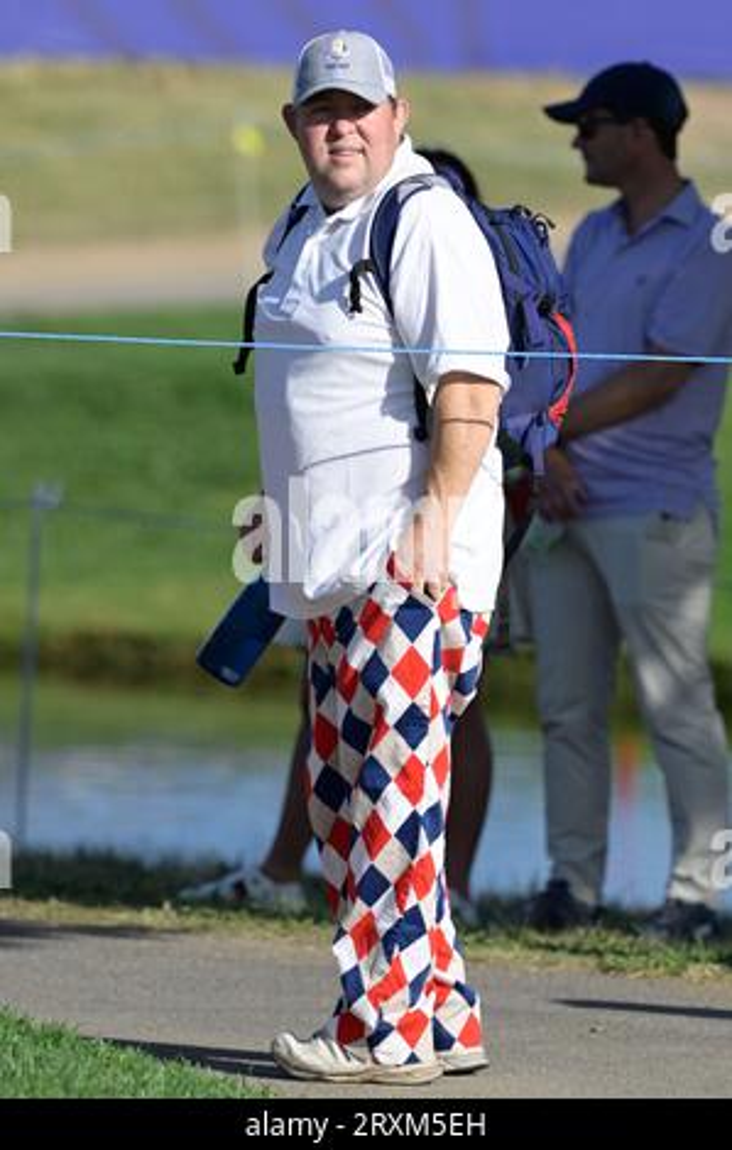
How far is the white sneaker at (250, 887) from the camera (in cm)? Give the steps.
Edge pixels: (181, 891), (306, 907)
Real span across the line of sight ≈ 32.6 cm
Span in the image = √((306 − 181)² + (907 − 891)²) = 126 px
Focal length ≈ 6940 px
Distance = focal length × real span ÷ span in the image = 6940 × 32.6 ÷ 126 = 1795.6 cm
